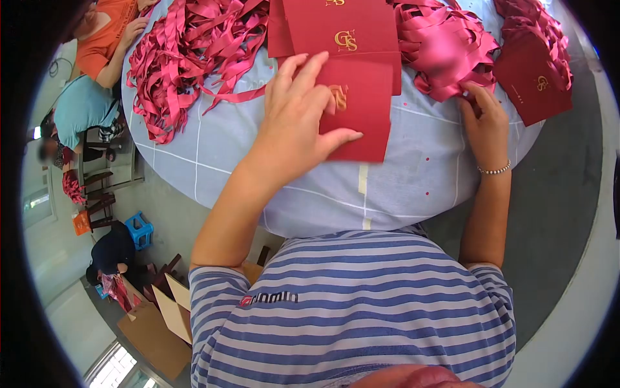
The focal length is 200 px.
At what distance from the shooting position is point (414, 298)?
0.542ft

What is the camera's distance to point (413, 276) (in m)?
0.19

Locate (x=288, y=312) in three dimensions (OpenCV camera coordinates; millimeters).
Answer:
(-37, 115, 166)

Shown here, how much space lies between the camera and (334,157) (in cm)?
24.6

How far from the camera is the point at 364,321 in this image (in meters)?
0.15

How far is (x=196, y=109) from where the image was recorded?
28.2cm

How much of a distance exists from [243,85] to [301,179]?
0.18 meters

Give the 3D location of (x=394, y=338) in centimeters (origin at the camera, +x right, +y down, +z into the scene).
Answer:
(5.7, 12.0, 12.8)

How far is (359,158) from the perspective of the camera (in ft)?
0.85

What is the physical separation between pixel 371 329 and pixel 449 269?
0.12 metres

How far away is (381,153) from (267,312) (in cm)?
23.7

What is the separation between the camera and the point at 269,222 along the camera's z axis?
0.31 meters

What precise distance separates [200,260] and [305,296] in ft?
0.54

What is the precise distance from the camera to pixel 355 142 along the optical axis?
240mm

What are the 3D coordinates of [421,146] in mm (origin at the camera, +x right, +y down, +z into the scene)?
(141, -70, 266)

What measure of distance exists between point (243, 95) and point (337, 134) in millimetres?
173

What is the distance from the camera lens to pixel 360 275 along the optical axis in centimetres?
20.2
